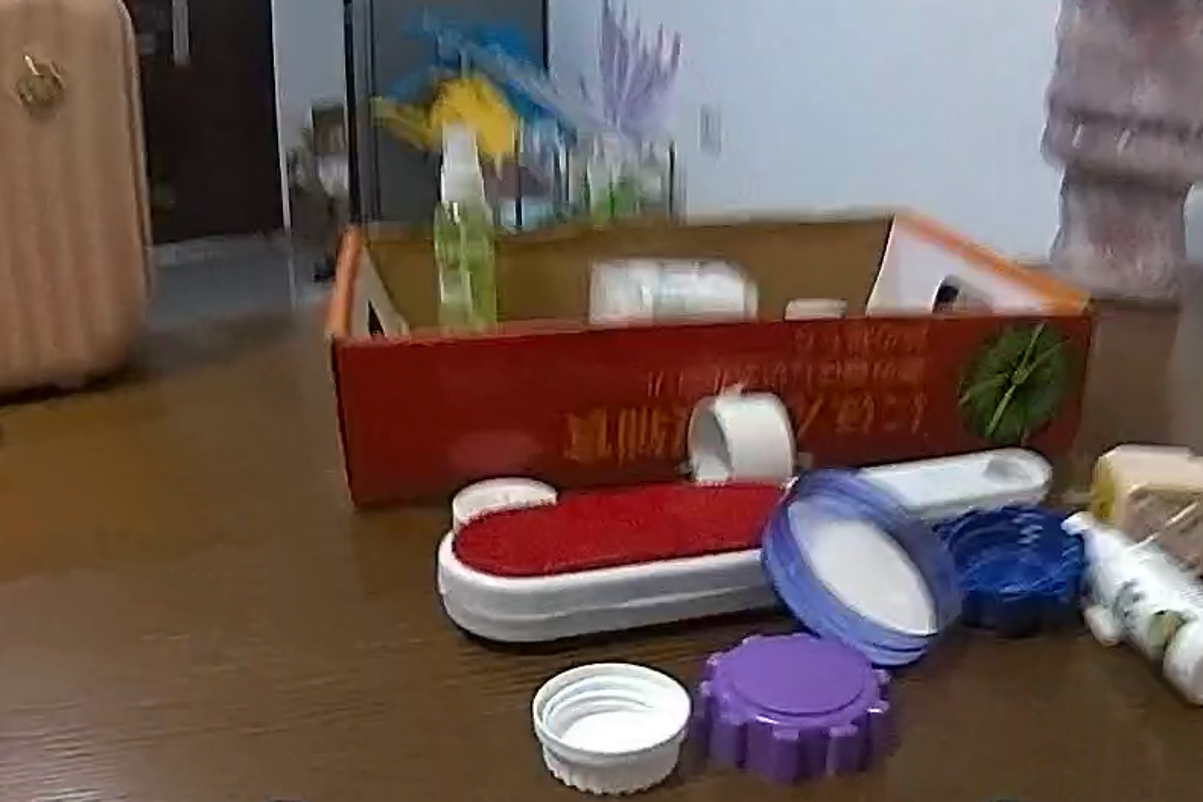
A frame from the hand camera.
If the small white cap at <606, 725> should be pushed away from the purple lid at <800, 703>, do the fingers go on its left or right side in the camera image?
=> Right
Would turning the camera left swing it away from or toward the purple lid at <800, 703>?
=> Away from
